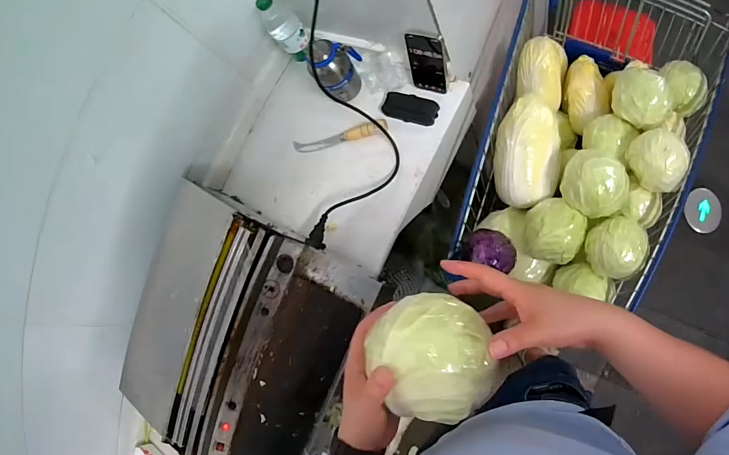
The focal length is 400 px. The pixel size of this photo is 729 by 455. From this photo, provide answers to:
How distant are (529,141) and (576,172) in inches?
4.89

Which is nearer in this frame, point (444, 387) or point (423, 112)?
point (444, 387)

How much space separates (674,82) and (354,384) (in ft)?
2.52

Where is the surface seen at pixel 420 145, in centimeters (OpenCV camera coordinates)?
(10.0, -15.1, 72.8)

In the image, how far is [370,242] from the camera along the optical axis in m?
0.74

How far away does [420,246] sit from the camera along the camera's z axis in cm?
119.8

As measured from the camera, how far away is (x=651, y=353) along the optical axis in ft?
0.93

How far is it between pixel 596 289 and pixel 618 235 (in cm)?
11.7

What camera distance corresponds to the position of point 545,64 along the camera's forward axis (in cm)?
70.0

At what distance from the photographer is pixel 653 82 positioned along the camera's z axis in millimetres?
543

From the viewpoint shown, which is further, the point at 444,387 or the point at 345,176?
the point at 345,176

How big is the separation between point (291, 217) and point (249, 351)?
0.27 m

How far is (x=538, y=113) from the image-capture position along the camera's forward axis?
0.69m

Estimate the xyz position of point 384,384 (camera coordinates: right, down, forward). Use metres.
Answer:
(0.013, 0.136, 0.333)

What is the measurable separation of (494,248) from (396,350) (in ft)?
1.32

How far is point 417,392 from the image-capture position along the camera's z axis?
33.1cm

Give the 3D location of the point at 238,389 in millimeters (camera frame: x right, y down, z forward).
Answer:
(-242, 285, 666)

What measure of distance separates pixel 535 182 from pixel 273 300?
52.6cm

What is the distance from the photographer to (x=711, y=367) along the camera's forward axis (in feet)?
0.83

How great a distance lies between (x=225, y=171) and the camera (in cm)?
88.4
